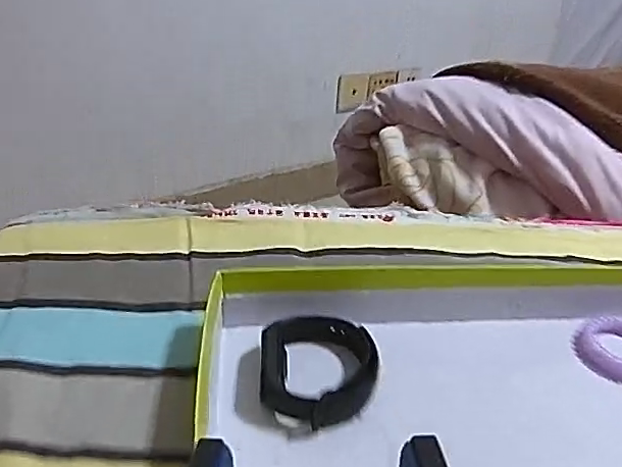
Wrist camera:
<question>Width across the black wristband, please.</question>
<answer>Approximately 2.0 inches.</answer>
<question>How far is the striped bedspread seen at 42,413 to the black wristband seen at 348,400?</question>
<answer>About 5.4 inches apart.</answer>
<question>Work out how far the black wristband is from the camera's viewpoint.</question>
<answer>10.4 inches.</answer>
